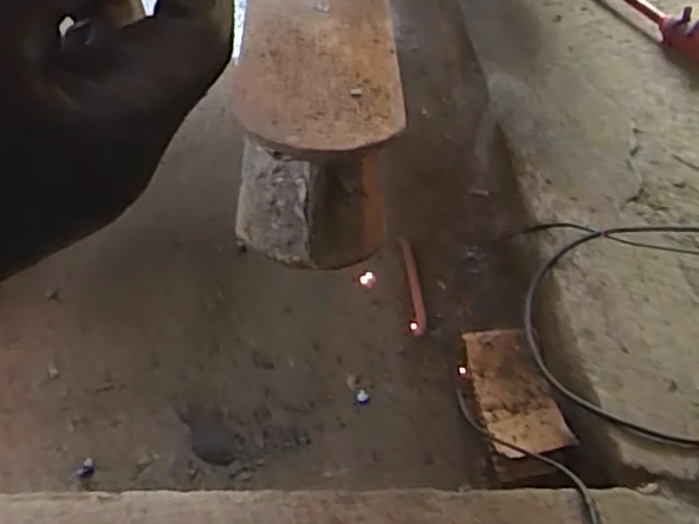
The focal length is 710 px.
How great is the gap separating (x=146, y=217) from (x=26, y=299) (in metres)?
0.180

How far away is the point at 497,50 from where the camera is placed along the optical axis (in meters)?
1.117

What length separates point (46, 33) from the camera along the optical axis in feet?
0.586

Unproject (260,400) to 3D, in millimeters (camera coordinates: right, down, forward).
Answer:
(-96, 151, 776)

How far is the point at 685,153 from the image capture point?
930mm

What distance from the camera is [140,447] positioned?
0.740 metres

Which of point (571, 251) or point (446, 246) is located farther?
point (446, 246)

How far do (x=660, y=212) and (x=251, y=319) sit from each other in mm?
512

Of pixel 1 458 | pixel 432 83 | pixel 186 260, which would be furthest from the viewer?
pixel 432 83

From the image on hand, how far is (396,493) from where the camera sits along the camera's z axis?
600 mm

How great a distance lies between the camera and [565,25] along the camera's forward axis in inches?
45.32

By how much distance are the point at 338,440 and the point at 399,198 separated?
0.399 m

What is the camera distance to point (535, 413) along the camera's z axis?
74.3 centimetres

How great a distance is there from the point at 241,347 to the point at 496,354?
29.1 cm

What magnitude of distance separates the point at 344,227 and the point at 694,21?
798 millimetres

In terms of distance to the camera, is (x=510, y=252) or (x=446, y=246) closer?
(x=510, y=252)

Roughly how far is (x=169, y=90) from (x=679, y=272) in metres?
0.710

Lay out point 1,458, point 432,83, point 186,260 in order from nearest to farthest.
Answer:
point 1,458
point 186,260
point 432,83

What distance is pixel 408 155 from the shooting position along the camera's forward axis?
1.095 meters

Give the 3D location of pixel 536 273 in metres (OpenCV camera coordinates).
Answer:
(0.209, 0.013, 0.793)

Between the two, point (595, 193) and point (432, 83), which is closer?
point (595, 193)

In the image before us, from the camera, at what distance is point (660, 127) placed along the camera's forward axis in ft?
3.184

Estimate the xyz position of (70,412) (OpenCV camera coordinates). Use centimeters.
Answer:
(-29.9, 16.1, 76.9)
